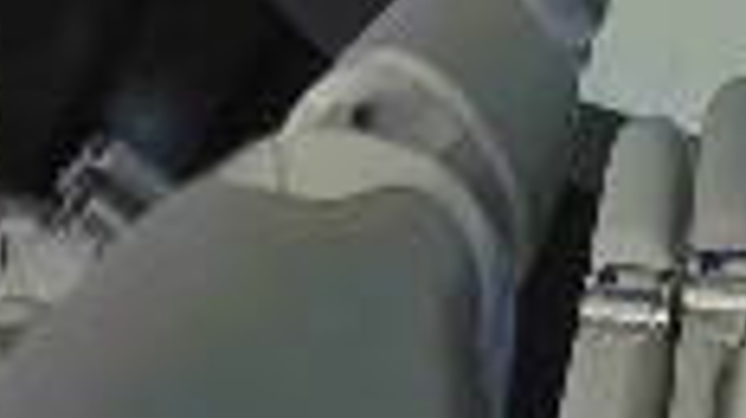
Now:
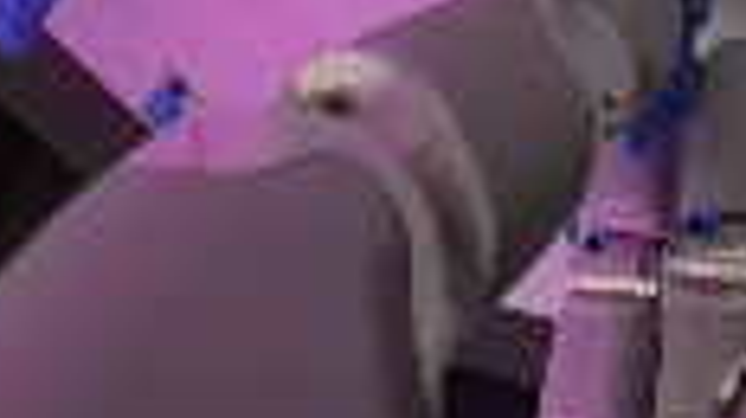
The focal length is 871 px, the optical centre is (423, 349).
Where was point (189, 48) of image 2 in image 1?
out of view
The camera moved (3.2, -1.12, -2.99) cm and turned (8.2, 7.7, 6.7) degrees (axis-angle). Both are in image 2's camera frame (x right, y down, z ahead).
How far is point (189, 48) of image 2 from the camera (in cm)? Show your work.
Same point in image 1: out of view, so can't triangulate
Depth ≈ 26.0 cm
